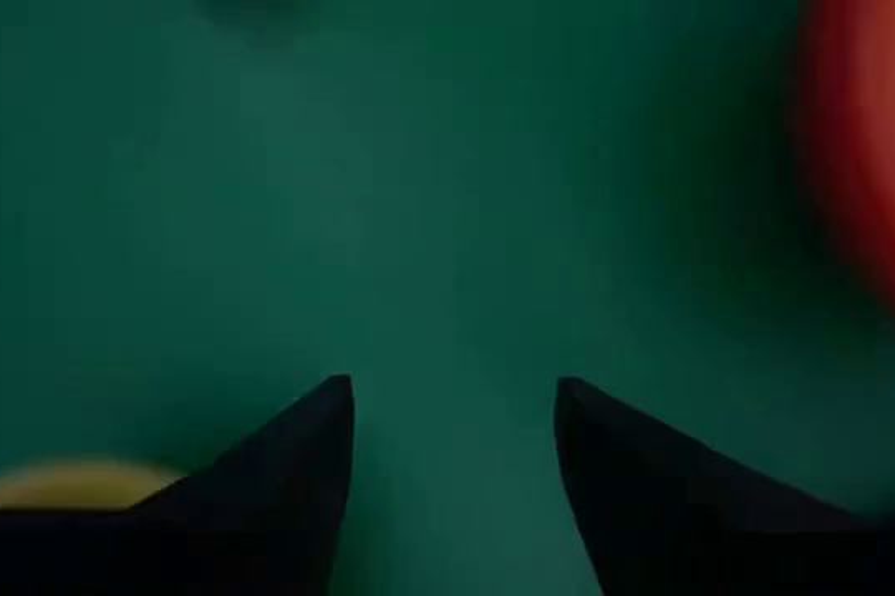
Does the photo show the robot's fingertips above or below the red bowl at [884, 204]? below
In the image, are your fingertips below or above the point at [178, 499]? above
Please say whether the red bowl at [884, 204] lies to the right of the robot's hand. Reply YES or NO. YES
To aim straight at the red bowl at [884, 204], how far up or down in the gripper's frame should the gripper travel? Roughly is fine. up 1 inch
